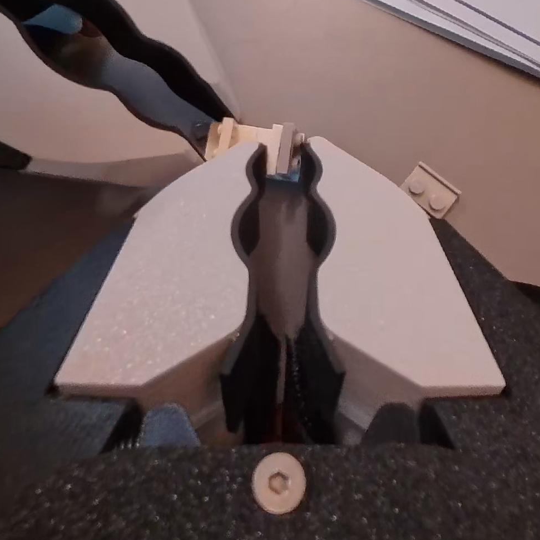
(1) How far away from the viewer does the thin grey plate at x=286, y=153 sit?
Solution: 5.3 in
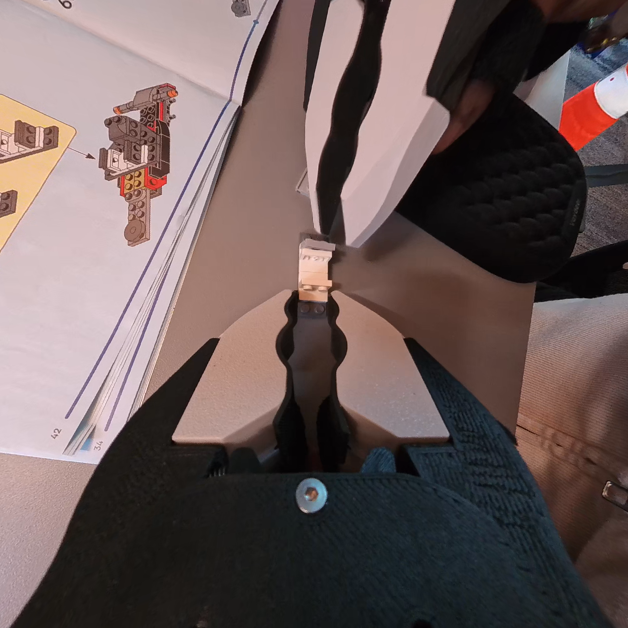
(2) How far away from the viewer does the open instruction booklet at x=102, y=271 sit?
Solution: 4.9 in
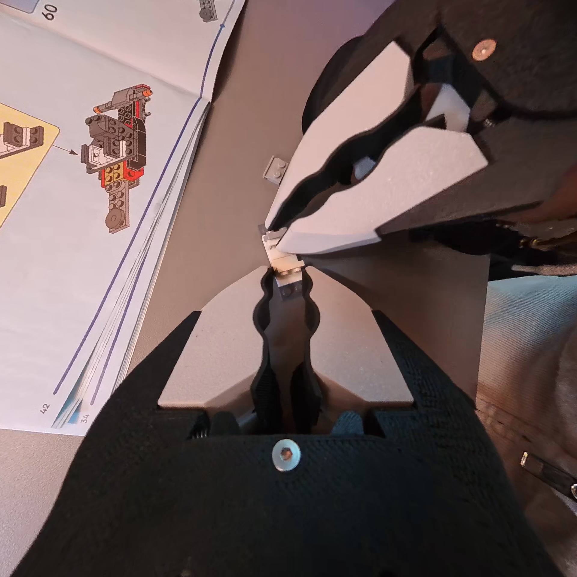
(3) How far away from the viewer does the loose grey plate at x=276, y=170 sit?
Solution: 6.2 in
